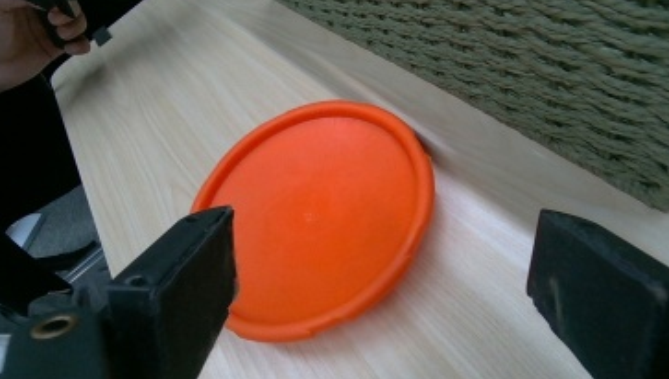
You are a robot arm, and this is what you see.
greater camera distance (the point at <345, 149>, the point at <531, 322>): The point at <345, 149>
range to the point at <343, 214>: 0.225 m
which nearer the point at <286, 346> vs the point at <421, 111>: The point at <286, 346>
